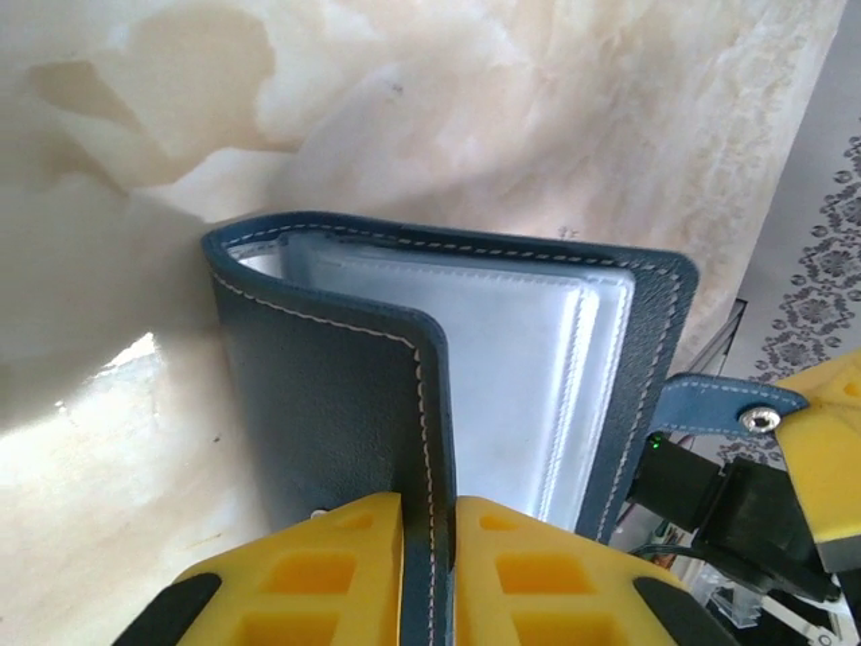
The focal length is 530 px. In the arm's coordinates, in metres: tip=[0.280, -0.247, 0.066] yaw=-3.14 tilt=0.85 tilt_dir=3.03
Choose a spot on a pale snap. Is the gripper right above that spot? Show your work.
Pale snap: pixel (762, 420)
Going straight down, the gripper lands at: (426, 520)
Gap right in the picture ≈ 0.100 m
Gap up in the picture ≈ -0.019 m (measured parallel to the ground, though from here the point appears above the landing spot)
Picture right, in the arm's axes = (cos(yaw), sin(yaw)) = (cos(-3.14), sin(-3.14)) = (-1.000, -0.002)
Picture up, in the arm's axes = (-sin(yaw), cos(yaw)) = (0.002, -1.000)
Move = gap right × picture right + gap up × picture up = 0.100 × (-1.000, -0.002) + (-0.019) × (0.002, -1.000) = (-0.100, 0.019) m
New position = tip + move = (0.280, -0.247) + (-0.100, 0.019) = (0.180, -0.228) m
Distance to move = √((-0.100)² + 0.019²) = 0.102 m
Lined up (within 0.02 m)? 0.102 ≥ 0.02, so no
